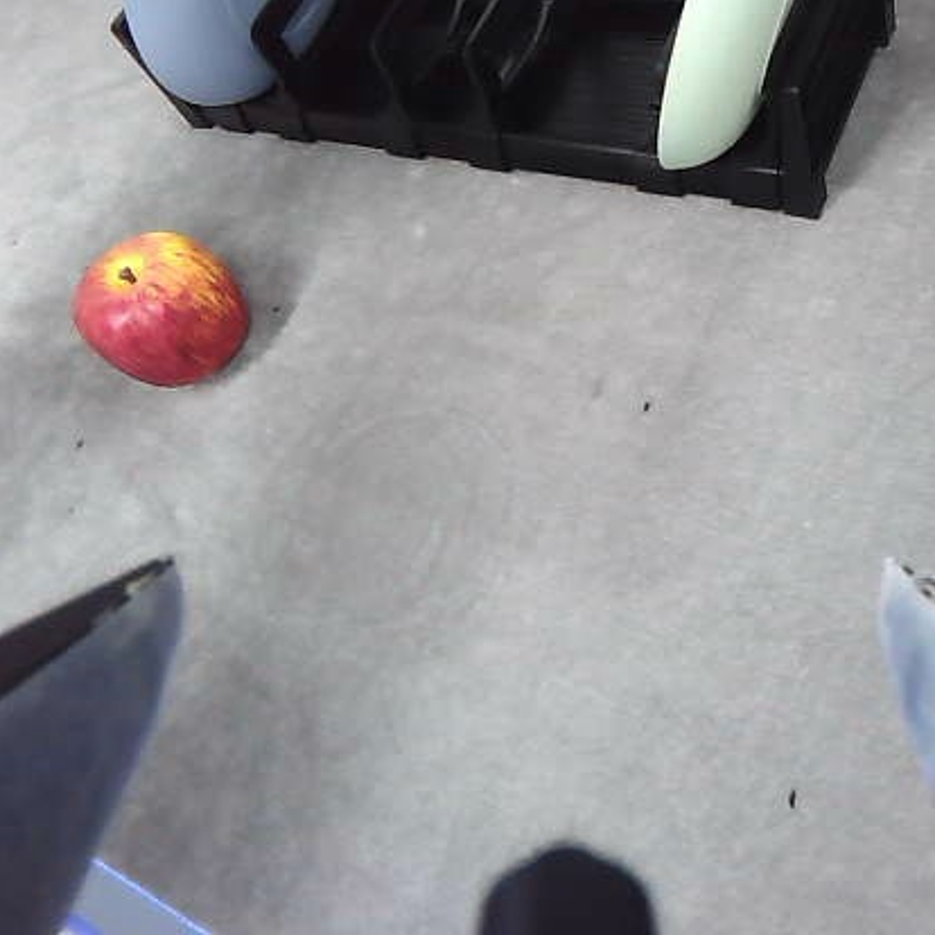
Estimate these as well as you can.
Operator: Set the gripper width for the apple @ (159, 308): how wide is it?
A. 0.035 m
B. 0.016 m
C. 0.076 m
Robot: C.
